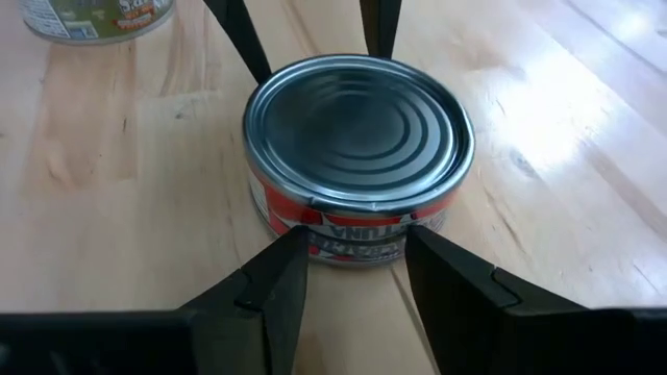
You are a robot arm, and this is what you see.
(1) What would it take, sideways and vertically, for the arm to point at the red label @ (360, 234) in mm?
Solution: left: 2 millimeters and up: 5 millimeters
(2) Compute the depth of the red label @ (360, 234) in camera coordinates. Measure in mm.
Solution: ~105 millimeters
